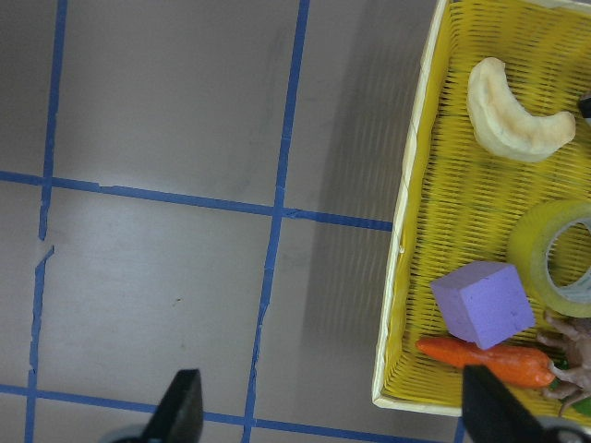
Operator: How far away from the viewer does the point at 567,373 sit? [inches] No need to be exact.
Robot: The depth is 16 inches.
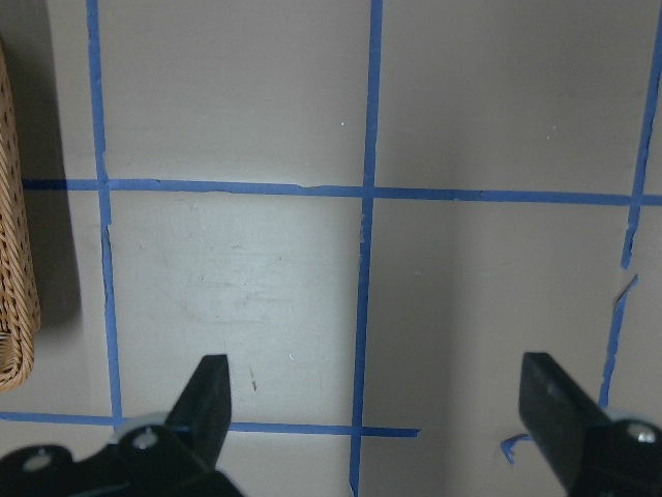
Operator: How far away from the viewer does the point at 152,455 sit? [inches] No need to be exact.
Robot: The depth is 4 inches.
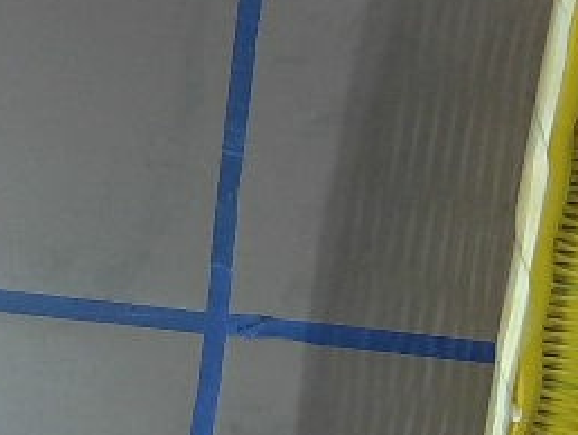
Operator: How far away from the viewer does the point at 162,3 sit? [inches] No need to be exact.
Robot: The depth is 18 inches.
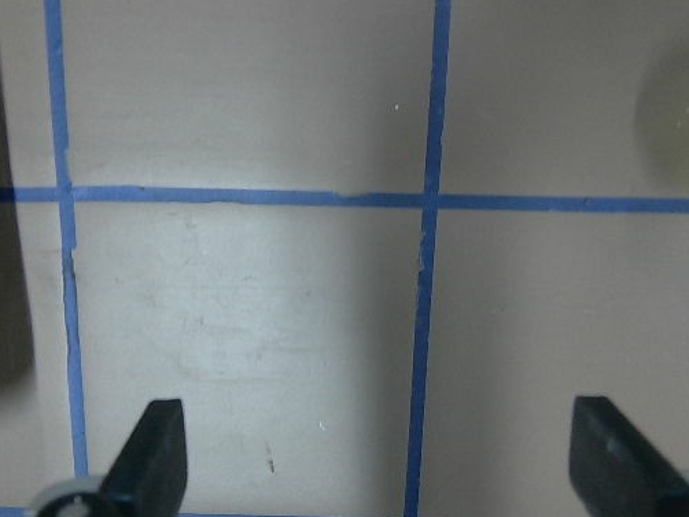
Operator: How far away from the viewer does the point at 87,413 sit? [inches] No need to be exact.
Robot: The depth is 18 inches.
